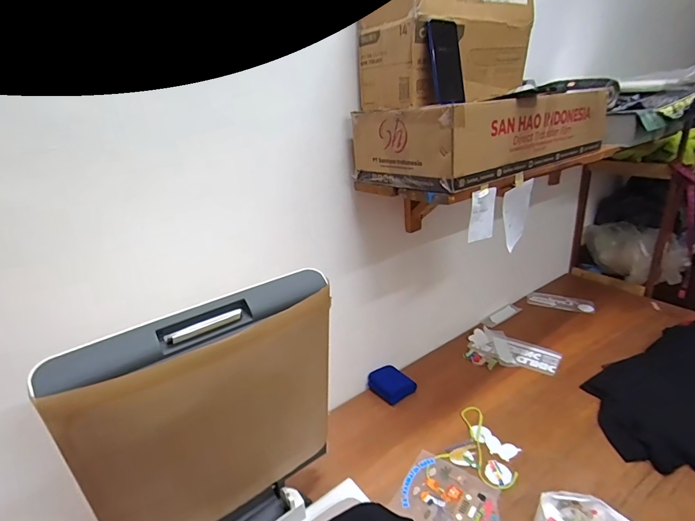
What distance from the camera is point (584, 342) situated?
1.308m

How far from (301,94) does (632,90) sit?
36.88 inches

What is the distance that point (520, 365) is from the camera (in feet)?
4.100

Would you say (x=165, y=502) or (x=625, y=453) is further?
(x=625, y=453)

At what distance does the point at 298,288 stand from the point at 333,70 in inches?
18.80

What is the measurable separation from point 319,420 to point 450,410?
45.5 cm

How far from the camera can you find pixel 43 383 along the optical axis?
0.465m

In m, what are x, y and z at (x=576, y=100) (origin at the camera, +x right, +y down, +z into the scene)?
(0.517, -0.360, 0.883)

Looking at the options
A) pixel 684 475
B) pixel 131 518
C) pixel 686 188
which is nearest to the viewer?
pixel 131 518

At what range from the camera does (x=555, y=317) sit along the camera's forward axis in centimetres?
147.4

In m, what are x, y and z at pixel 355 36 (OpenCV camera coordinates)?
(0.017, -0.489, 0.857)

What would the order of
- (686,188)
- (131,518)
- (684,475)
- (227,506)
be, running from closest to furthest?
(131,518), (227,506), (684,475), (686,188)

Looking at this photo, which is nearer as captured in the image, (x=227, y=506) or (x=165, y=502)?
(x=165, y=502)

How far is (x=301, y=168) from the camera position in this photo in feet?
2.754

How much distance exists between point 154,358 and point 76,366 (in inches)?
3.39

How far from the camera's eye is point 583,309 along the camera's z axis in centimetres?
149.8

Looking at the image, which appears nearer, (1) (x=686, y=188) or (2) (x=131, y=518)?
(2) (x=131, y=518)

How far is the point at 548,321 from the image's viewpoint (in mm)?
1442

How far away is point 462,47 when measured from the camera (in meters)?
0.787

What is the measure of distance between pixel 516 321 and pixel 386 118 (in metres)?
0.981

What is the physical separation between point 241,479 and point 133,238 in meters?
0.487

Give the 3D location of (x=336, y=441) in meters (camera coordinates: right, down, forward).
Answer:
(-0.028, 0.476, 1.037)

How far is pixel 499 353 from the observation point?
132.0cm
